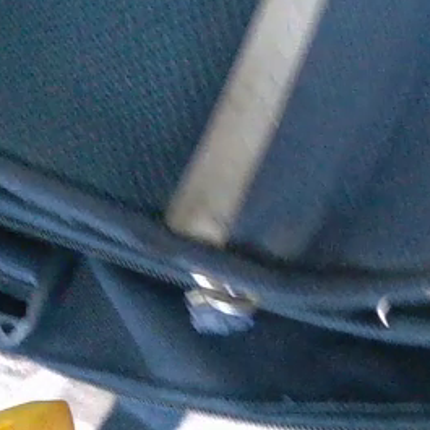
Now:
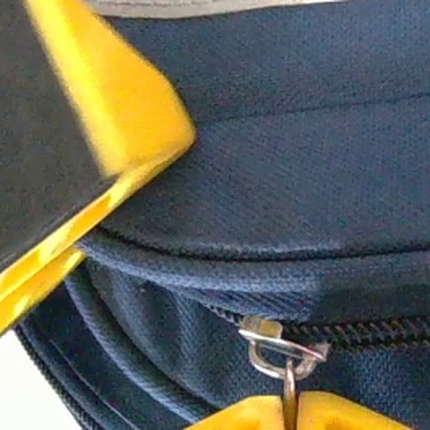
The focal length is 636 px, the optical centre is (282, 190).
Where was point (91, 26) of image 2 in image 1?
moved
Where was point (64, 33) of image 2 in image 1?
out of view
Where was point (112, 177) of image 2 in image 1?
moved
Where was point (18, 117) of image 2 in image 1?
out of view
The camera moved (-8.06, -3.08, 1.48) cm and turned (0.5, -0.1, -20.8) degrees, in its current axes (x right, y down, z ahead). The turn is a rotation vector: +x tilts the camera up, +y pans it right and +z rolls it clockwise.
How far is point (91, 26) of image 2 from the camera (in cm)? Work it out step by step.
In image 1: it moved, so can't triangulate
Depth ≈ 8.4 cm
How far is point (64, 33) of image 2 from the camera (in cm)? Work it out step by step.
In image 1: out of view, so can't triangulate
Depth ≈ 7.9 cm
